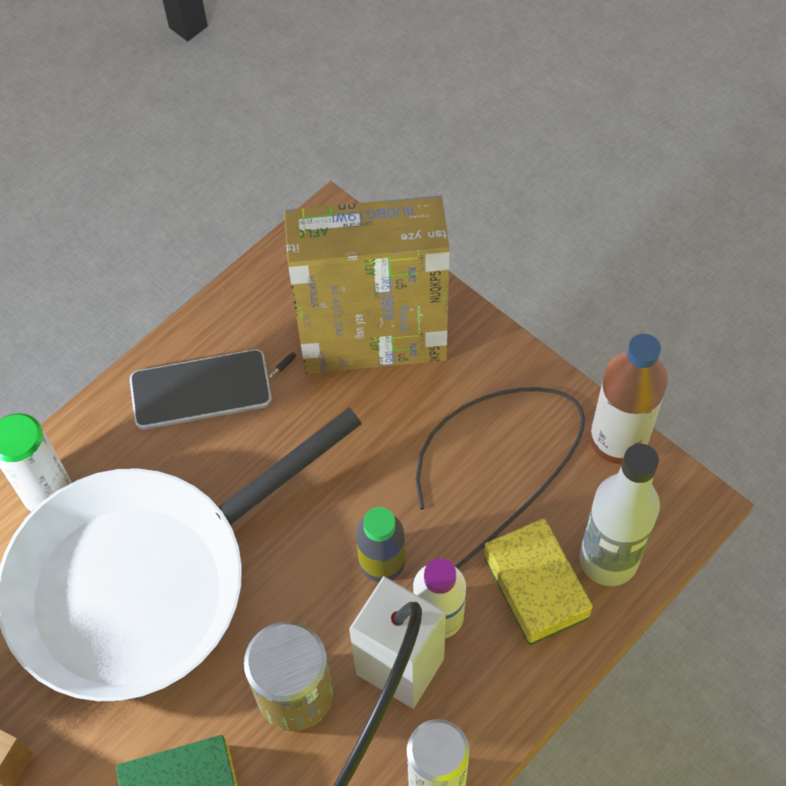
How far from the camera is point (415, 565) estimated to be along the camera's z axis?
1359 mm

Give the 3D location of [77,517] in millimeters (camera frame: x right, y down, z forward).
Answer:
(-324, 128, 1378)

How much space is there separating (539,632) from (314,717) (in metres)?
0.23

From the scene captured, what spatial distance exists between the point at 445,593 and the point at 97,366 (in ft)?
4.01

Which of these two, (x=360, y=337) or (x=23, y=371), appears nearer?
(x=360, y=337)

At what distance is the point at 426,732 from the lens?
1.14m

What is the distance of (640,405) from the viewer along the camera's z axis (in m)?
1.29

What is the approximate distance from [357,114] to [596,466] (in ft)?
4.37

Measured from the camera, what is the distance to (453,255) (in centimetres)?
239.9

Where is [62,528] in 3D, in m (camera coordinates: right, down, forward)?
(-0.338, 0.139, 1.373)

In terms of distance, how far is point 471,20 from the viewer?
266.8 centimetres

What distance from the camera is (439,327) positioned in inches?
55.49

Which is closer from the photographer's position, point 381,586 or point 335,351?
point 381,586

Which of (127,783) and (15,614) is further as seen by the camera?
(15,614)

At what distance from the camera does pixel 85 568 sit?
136.1 cm

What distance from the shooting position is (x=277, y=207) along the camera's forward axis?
245.9 cm

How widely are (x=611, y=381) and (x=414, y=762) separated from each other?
41.1 cm
